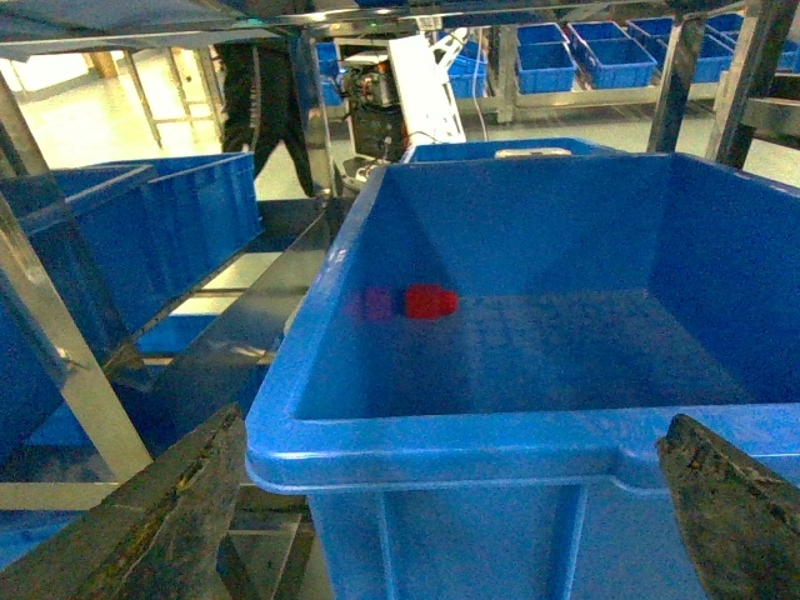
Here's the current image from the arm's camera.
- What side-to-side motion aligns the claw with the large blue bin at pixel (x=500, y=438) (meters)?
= right: 0.019
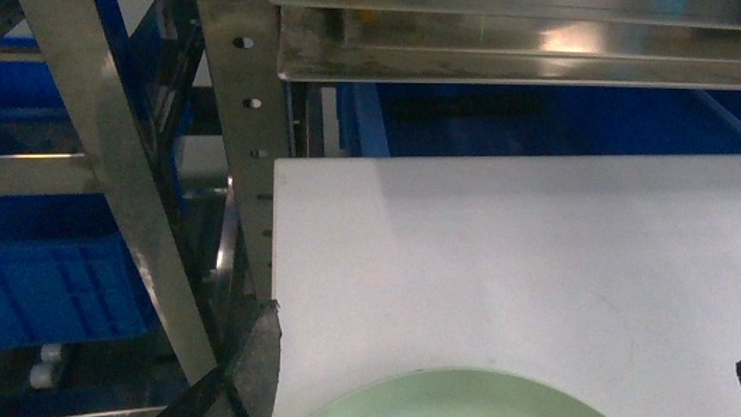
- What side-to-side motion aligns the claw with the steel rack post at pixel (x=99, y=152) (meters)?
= left: 0.248
